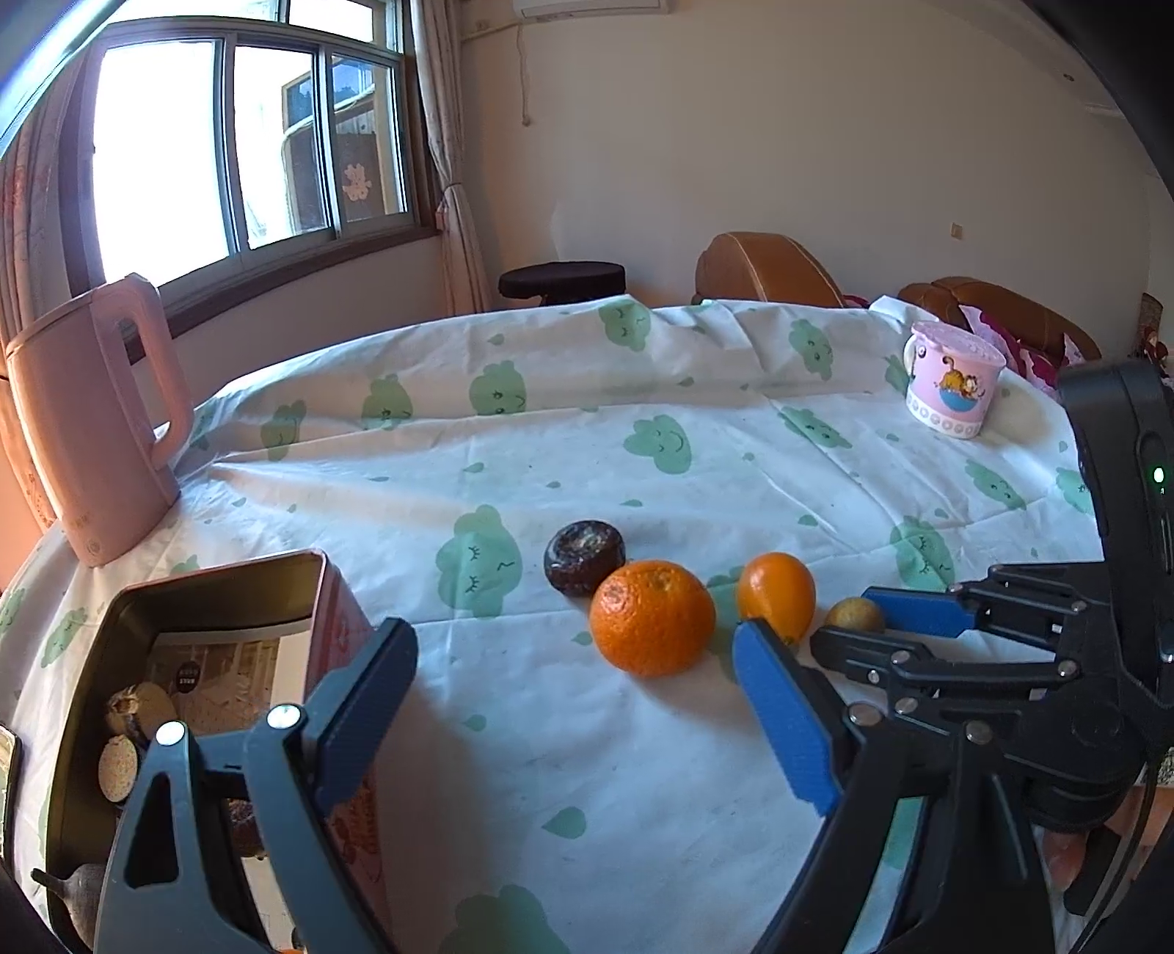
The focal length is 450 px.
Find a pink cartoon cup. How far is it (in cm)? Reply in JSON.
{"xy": [951, 379], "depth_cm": 27.3}
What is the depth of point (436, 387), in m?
0.34
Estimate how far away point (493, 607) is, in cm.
19.4
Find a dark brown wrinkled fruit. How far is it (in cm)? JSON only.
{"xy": [585, 555], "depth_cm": 18.9}
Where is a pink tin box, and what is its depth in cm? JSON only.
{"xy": [220, 624], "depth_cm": 17.2}
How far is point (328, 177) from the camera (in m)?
1.20
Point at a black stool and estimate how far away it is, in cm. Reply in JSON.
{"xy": [562, 280], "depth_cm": 181.0}
